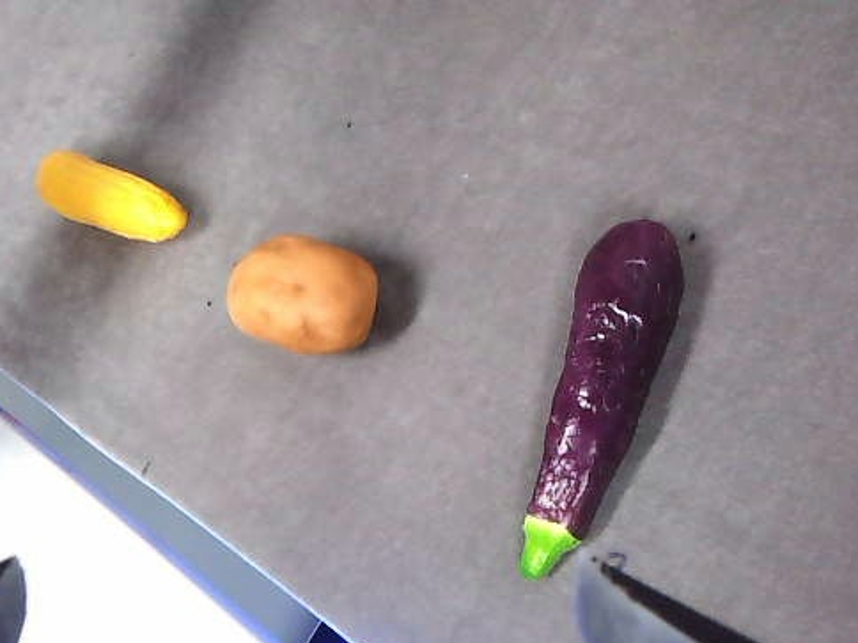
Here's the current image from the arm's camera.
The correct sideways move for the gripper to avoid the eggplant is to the left.
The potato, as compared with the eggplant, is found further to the left in the image.
